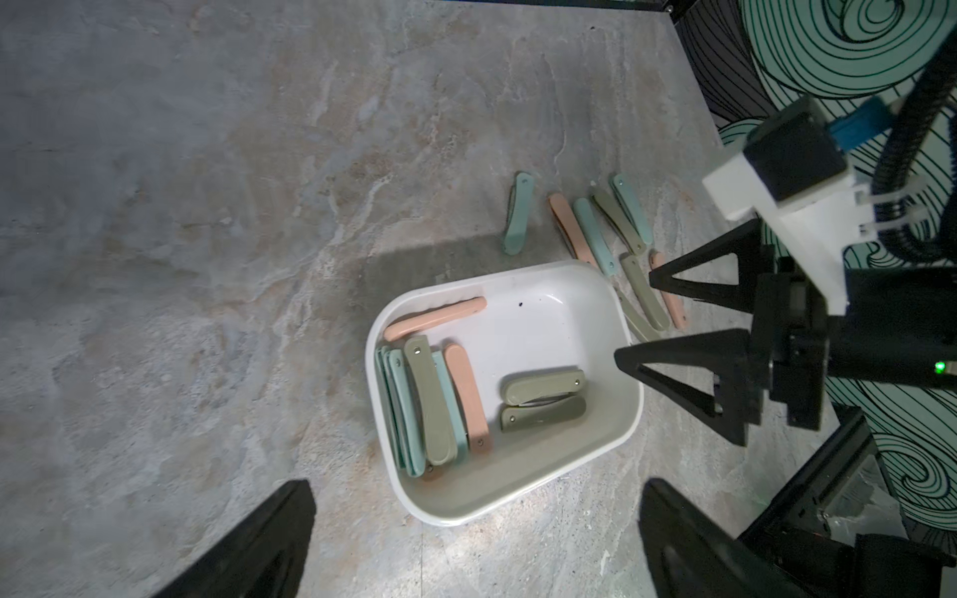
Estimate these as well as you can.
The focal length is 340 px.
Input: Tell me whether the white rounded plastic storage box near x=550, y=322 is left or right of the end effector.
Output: right
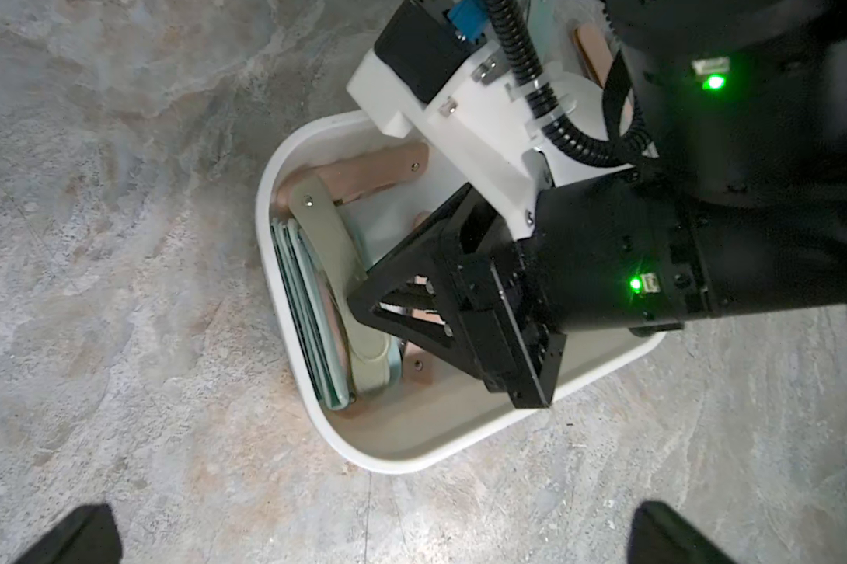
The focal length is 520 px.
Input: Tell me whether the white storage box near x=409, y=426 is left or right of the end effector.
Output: right
